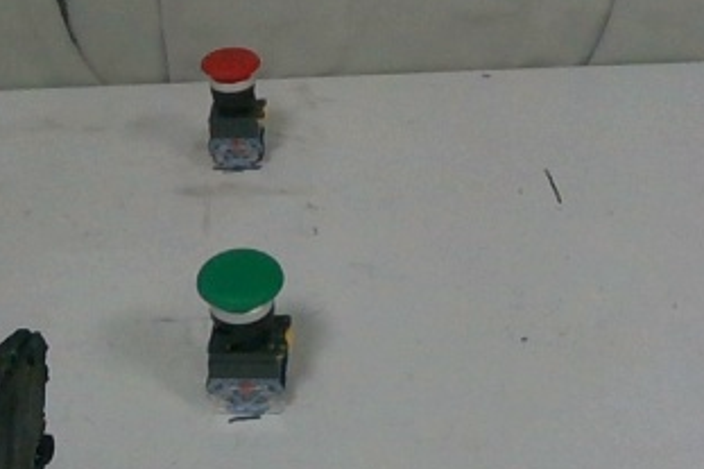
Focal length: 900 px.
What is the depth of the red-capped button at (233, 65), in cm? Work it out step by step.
Real size ~ 3.6 cm
Endpoints: (202, 65), (259, 65)
Size in pixels = 259 - 202 = 57 px
Depth = focal length * real size / size in pixels = 900 * 3.6 / 57 = 56.8 cm
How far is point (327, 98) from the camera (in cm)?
69.4
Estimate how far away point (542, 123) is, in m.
0.655
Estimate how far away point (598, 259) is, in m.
0.519
